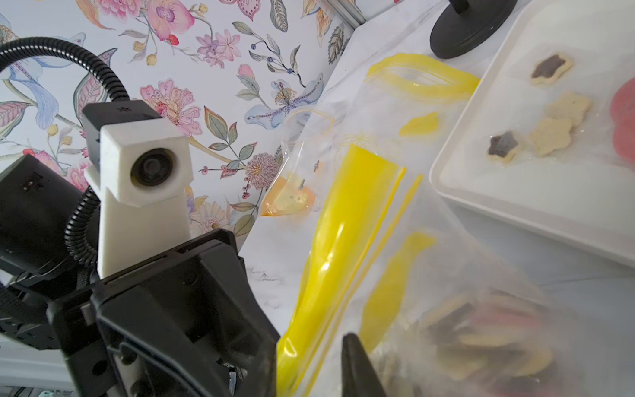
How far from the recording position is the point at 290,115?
0.75 meters

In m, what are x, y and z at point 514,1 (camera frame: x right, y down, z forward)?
(0.234, -0.219, 0.354)

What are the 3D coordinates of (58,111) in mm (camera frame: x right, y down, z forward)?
(-513, -160, 548)

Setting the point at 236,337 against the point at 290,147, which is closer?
the point at 236,337

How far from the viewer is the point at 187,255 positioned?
0.509ft

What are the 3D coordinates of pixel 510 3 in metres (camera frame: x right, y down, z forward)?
(0.229, -0.216, 0.352)

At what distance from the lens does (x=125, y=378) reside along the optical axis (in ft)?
0.42

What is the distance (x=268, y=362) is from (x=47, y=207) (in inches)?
6.84

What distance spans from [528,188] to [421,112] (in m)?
0.19

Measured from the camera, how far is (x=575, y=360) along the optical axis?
188 millimetres

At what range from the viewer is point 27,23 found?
19.85 inches

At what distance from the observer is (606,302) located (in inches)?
7.46

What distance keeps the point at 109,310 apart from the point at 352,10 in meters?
0.81

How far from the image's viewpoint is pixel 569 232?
21.4 centimetres

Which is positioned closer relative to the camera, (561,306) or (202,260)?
(202,260)

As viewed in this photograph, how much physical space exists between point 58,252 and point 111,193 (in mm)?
86

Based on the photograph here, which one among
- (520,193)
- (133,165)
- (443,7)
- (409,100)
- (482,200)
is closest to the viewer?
(133,165)

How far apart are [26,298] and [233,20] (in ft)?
2.18

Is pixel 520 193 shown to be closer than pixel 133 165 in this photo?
No

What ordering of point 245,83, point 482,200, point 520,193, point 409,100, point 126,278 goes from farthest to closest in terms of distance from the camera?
point 245,83, point 409,100, point 482,200, point 520,193, point 126,278

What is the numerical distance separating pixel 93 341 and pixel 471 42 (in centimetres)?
46.0

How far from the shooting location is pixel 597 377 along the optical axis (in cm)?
17.9

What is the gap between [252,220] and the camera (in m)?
0.77
